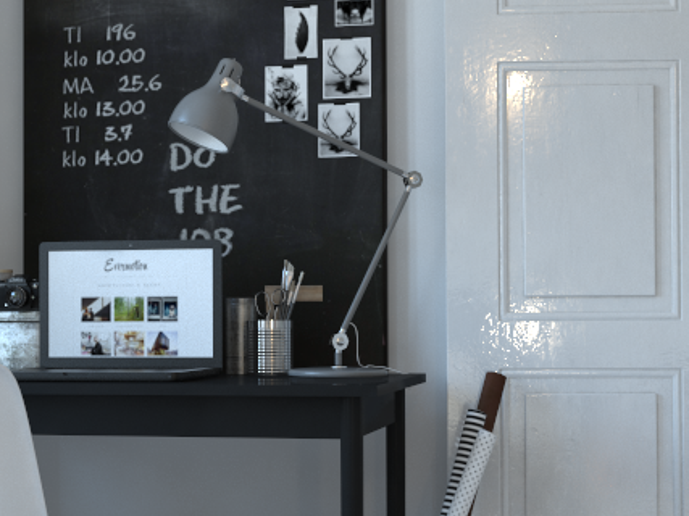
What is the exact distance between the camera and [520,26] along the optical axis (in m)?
3.37

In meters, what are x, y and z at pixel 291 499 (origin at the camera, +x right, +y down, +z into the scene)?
(-0.13, 0.61, 3.59)

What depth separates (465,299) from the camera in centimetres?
335

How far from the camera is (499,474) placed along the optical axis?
3.33m

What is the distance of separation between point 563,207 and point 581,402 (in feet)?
1.50

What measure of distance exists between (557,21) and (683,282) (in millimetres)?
676

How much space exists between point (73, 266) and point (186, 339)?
32 centimetres

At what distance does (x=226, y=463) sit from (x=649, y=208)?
48.3 inches

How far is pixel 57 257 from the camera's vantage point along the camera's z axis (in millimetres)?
3331

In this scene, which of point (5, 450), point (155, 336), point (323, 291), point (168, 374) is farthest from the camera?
point (323, 291)

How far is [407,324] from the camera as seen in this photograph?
3548 millimetres

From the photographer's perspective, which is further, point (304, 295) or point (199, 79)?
point (199, 79)

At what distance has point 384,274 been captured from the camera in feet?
11.5

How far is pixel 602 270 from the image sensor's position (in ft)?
10.9

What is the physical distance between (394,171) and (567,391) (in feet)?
2.14

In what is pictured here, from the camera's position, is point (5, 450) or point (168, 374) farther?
point (168, 374)

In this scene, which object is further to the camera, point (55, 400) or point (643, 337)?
point (643, 337)

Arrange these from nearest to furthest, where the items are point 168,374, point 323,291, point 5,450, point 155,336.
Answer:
point 5,450, point 168,374, point 155,336, point 323,291

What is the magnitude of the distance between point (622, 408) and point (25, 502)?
1454 millimetres

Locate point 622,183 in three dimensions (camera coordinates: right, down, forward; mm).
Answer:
(645, -174, 3344)

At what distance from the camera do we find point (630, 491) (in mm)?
3314

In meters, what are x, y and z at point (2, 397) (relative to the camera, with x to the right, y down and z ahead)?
(-0.59, 0.24, 2.47)

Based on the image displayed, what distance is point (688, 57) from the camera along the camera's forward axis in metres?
3.35
